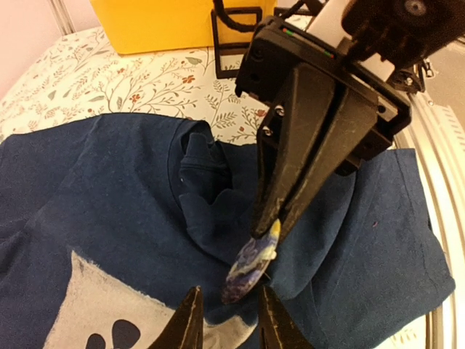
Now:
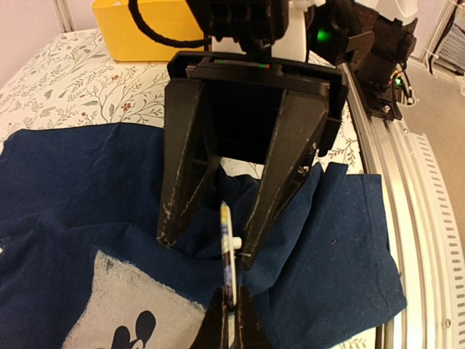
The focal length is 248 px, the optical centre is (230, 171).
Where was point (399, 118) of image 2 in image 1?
[422, 90]
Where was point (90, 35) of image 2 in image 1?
[91, 34]
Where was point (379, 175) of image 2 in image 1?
[412, 149]
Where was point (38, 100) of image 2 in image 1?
[41, 102]
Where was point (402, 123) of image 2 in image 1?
[425, 96]
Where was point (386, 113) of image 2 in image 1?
[409, 86]
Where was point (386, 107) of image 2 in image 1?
[409, 79]
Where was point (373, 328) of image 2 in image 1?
[424, 314]
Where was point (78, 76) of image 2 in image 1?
[82, 74]
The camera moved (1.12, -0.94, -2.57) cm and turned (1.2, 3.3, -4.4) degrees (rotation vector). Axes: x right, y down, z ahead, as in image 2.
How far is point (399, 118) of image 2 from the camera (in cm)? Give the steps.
Match in image 1: (422, 90)
Lens distortion: too large to triangulate
Estimated depth ≈ 32.9 cm
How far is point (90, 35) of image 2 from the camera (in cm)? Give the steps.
Match in image 1: (91, 34)
Lens distortion: too large to triangulate
Estimated depth ≈ 48.1 cm
